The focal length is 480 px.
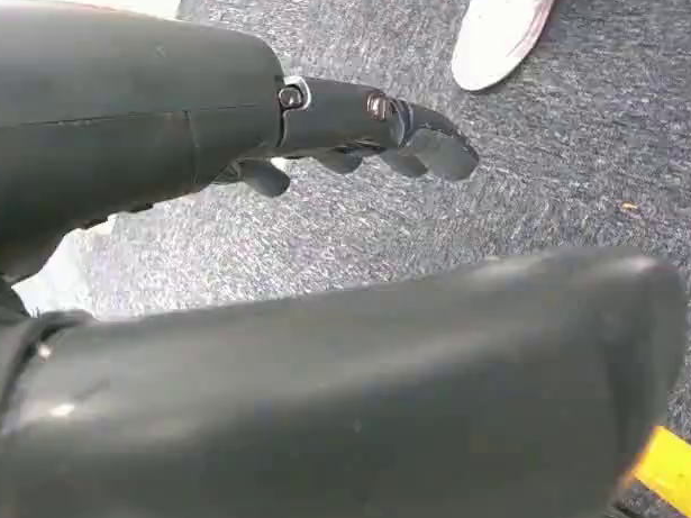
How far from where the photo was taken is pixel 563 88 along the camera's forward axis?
0.419 m

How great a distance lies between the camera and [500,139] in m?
0.449

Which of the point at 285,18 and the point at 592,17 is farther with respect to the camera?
the point at 285,18

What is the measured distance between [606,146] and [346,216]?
0.864 feet

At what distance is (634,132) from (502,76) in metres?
0.125

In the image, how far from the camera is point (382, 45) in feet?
1.789

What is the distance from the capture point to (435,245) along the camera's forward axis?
47.9 centimetres

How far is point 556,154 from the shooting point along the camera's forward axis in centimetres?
41.8

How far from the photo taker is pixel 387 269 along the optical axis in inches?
20.00

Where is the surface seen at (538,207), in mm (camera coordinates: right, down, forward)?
(167, -45, 424)

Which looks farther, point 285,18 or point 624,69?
point 285,18

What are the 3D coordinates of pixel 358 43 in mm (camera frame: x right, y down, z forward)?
(16, -255, 567)

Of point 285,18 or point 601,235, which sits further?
point 285,18

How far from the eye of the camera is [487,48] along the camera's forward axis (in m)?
0.457

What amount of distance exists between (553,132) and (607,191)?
70 mm

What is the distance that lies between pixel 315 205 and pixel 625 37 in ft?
1.120

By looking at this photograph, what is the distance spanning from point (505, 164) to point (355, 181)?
6.65 inches

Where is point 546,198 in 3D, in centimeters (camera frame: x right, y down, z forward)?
(17.3, -5.2, 42.0)

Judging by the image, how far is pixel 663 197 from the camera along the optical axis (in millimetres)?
369

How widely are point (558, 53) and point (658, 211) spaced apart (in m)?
0.162

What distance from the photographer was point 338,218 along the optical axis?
21.90 inches
